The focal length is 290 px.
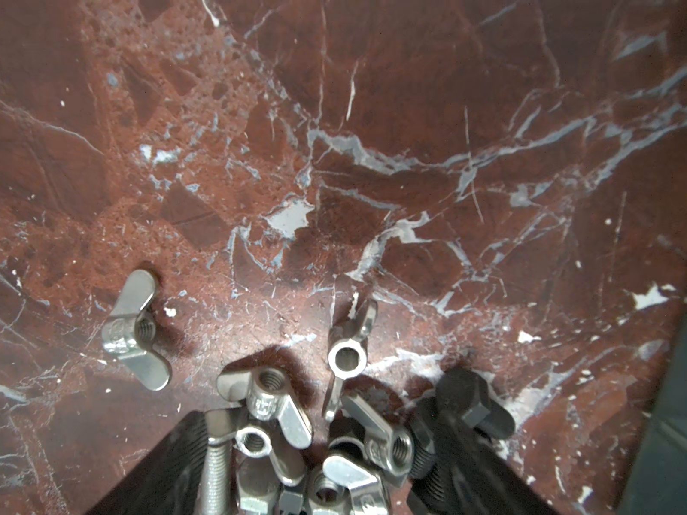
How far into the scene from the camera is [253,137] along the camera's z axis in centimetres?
12.2

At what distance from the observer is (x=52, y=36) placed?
4.48 inches

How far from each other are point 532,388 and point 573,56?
131mm

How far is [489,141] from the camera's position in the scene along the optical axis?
122 mm

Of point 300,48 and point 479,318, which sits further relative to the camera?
point 479,318

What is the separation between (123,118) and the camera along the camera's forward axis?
0.397ft

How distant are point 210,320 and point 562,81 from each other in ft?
0.581

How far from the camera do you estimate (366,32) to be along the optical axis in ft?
0.371

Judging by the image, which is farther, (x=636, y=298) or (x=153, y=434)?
(x=153, y=434)

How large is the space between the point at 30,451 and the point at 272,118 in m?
0.243

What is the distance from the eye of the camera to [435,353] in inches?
5.63

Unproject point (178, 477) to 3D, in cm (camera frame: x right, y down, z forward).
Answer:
(-4.4, 5.5, 7.4)

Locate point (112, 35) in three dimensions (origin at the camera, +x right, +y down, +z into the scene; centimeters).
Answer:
(-9.7, -8.7, 11.4)

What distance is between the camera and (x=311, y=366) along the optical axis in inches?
5.76

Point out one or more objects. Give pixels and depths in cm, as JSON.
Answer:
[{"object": "silver screw", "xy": [220, 463], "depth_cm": 14.5}, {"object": "black screw", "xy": [472, 401], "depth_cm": 12.6}]

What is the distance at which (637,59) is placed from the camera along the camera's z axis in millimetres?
115

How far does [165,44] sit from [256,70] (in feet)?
0.130

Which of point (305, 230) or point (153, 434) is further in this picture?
point (153, 434)
